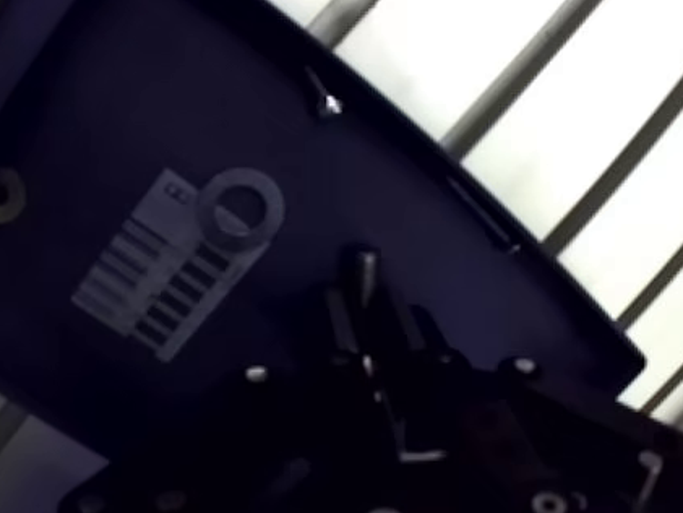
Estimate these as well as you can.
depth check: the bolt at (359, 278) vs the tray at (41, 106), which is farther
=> the bolt
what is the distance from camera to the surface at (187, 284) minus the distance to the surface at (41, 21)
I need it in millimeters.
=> Estimated 55 millimetres.
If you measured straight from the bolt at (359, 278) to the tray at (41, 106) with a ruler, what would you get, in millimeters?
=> 99 millimetres
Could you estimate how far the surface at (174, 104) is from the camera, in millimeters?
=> Close to 154 millimetres.
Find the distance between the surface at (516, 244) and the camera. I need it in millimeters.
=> 182 millimetres or so.
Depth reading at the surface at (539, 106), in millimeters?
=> The depth is 178 millimetres.
